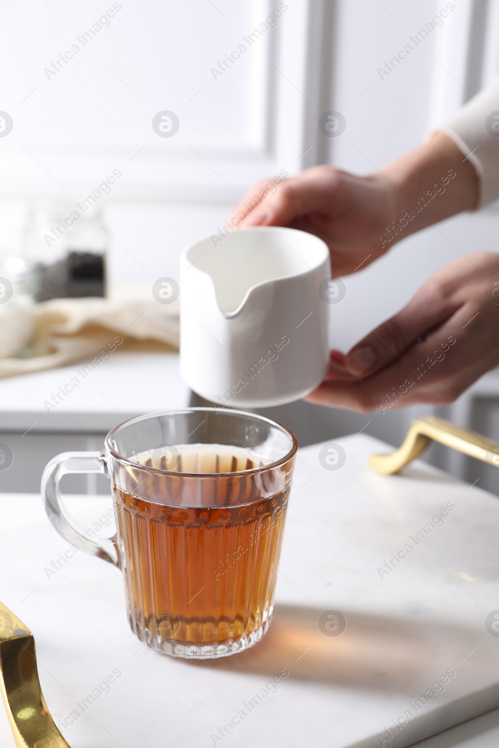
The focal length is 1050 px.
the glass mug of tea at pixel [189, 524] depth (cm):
45.7
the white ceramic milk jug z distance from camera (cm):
50.6
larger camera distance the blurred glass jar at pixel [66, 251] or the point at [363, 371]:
blurred glass jar at pixel [66, 251]
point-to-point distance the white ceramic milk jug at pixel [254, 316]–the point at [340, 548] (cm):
13.7
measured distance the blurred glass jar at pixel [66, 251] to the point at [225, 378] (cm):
44.9
